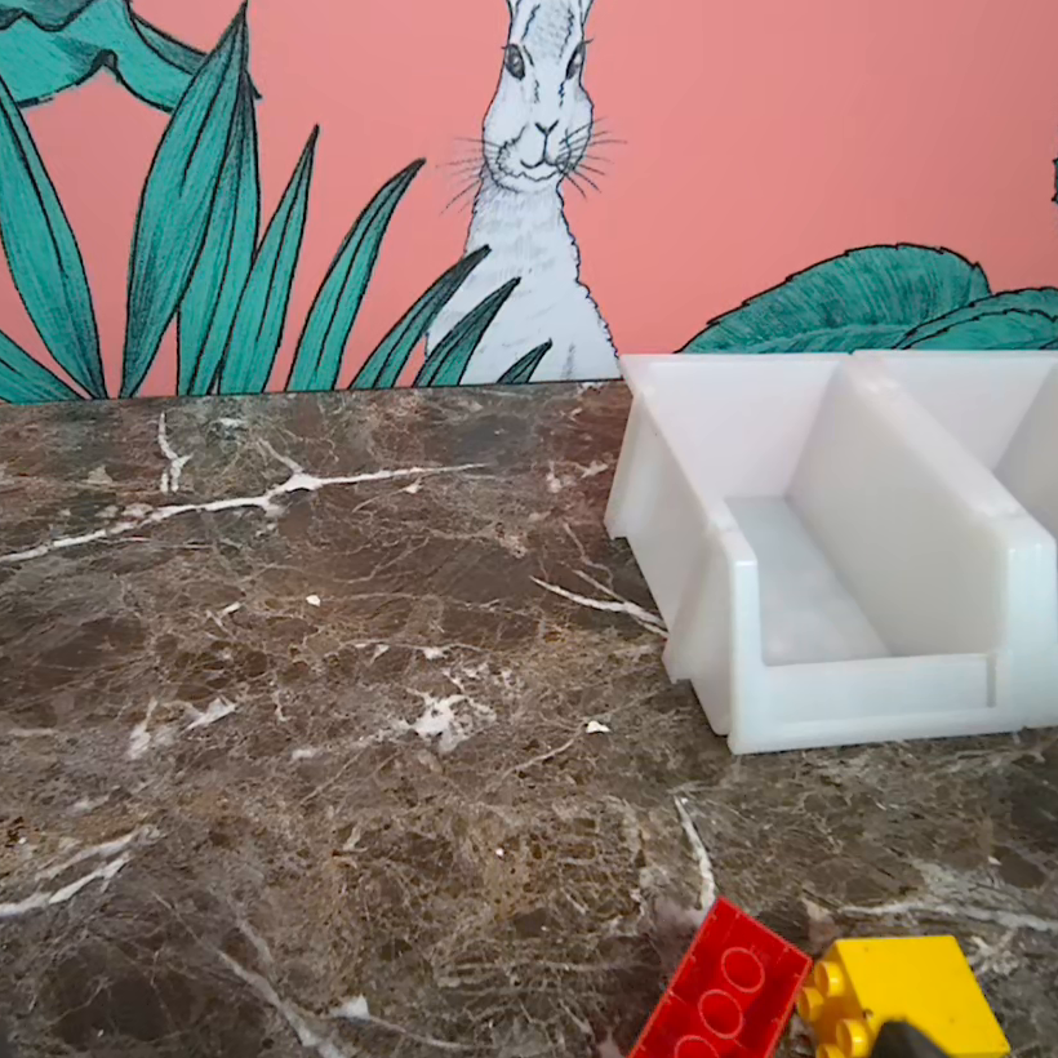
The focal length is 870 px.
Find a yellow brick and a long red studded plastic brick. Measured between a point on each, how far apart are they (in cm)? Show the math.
Yellow brick: at (879, 979), depth ≈ 25.4 cm
Long red studded plastic brick: at (706, 1039), depth ≈ 24.2 cm
Gap across the image ≈ 5.5 cm
Depth gap = 25.4 - 24.2 = 1.2 cm
Distance = sqrt(gap across the image^2 + depth gap^2) = sqrt(5.5^2 + 1.2^2) = 5.6 cm
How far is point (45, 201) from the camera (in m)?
0.464
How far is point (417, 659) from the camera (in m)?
0.375
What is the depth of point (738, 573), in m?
0.311
